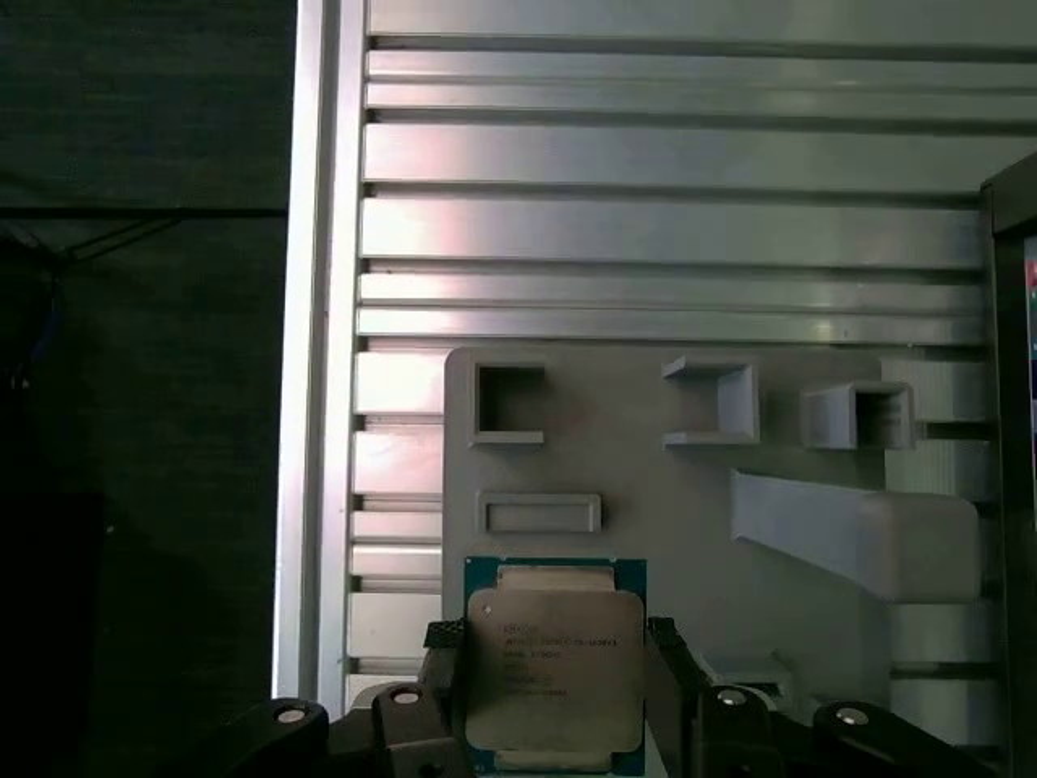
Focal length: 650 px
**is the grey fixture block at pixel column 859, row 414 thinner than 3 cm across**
No.

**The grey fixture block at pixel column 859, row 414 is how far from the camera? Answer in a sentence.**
From the lens, the grey fixture block at pixel column 859, row 414 is about 30.2 cm away.

